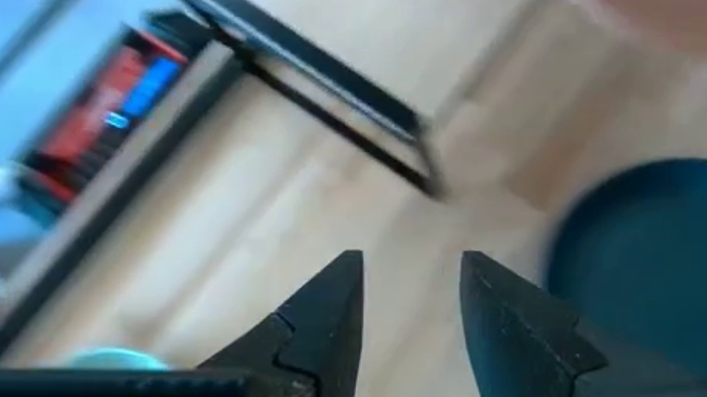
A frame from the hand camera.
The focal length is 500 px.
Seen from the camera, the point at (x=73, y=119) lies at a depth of 104.7 cm.
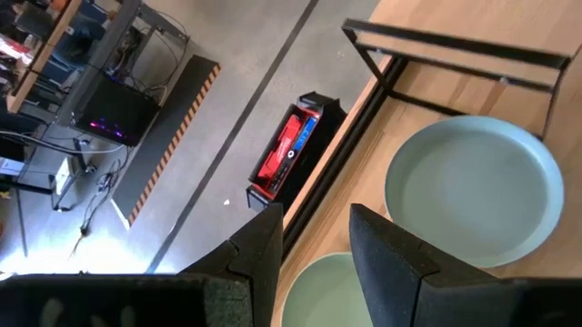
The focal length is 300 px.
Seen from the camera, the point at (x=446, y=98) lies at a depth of 42.0 cm.
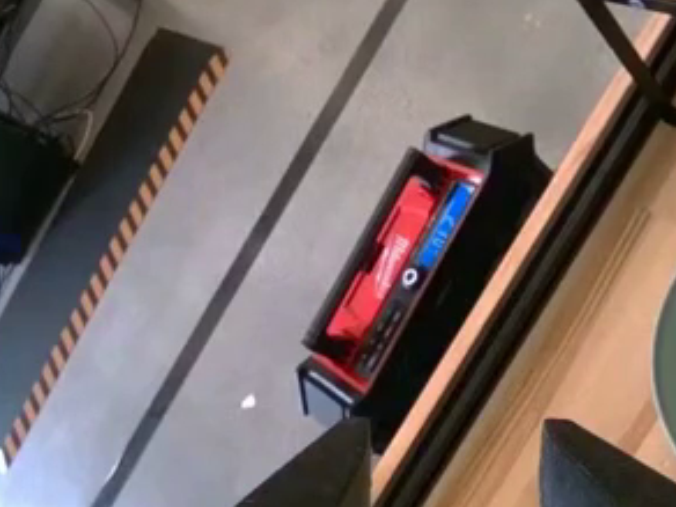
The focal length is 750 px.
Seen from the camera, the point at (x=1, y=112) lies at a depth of 279.3 cm.
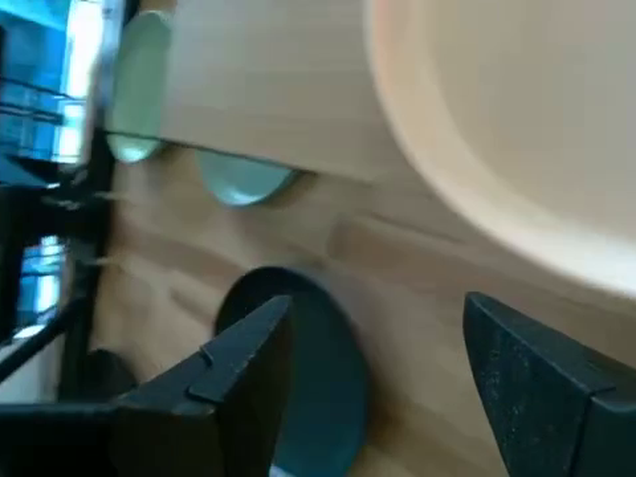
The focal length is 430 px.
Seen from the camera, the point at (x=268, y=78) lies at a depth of 21.9 cm.
